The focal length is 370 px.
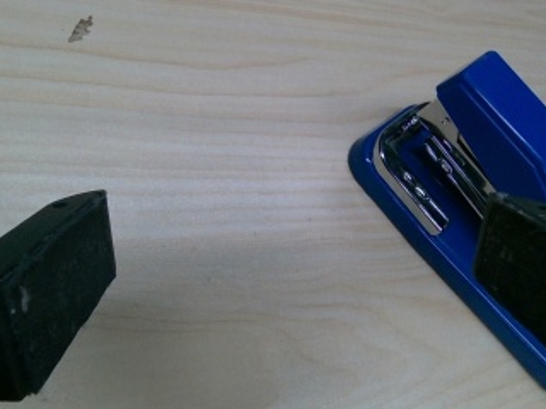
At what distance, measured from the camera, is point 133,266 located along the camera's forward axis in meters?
0.126

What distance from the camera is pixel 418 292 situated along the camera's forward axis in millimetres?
154

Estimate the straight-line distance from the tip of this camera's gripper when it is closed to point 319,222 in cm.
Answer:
4.3

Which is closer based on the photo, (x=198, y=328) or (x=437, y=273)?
(x=198, y=328)

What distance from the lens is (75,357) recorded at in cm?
11.2

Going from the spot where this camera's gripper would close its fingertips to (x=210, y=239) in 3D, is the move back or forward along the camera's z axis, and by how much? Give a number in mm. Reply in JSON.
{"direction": "forward", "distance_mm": 25}

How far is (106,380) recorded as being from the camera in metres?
0.112

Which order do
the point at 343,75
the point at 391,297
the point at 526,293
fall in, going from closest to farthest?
1. the point at 526,293
2. the point at 391,297
3. the point at 343,75

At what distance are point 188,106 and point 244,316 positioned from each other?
0.287 feet

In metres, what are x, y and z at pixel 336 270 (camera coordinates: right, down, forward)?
(0.025, 0.026, 0.147)

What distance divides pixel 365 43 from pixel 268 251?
5.13 inches

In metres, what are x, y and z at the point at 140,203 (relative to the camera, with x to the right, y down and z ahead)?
(-0.048, 0.000, 0.133)

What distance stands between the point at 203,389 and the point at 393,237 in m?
0.096

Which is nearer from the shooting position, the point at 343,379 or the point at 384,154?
the point at 343,379

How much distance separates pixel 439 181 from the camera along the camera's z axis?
0.159 metres

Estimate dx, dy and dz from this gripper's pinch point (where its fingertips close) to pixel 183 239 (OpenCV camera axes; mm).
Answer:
(-41, 11, 23)

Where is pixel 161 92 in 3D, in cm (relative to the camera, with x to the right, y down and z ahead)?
(-4.6, -4.6, 15.3)

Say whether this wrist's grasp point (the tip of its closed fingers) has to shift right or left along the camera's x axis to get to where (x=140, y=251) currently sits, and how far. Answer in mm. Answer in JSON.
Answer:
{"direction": "left", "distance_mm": 55}

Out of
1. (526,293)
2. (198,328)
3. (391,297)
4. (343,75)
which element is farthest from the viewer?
(343,75)

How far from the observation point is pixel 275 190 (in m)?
0.153

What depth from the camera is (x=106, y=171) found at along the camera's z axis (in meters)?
0.135

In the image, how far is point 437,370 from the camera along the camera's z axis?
0.475 feet

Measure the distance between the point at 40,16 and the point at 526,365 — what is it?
247 mm

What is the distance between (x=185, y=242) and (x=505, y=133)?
11.7 cm

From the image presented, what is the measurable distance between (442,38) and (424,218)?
0.130 metres

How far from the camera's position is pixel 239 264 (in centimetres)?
13.7
